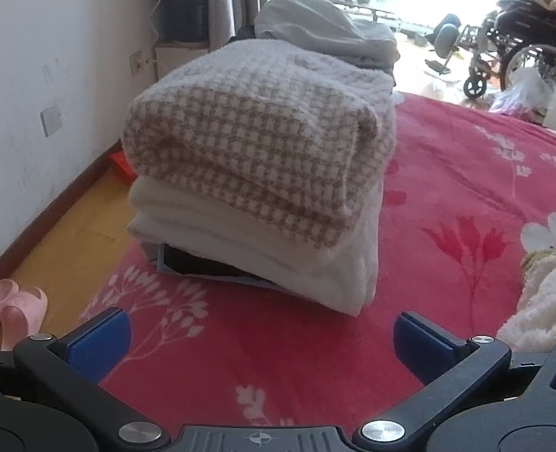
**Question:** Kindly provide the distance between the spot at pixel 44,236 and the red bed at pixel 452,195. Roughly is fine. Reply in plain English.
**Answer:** The vector from the spot at pixel 44,236 to the red bed at pixel 452,195 has a length of 114cm.

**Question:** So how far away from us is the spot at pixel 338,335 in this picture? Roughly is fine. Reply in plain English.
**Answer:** The camera sees the spot at pixel 338,335 at a depth of 41cm.

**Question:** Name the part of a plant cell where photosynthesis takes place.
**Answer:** The chloroplast

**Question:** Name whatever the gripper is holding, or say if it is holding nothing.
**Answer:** Nothing

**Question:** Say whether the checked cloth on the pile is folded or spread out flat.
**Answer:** The checked cloth is folded.

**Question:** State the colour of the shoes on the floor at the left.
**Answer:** The shoes are pink.

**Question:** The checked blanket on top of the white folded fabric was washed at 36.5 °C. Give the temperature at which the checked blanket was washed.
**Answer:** 36.5 °C

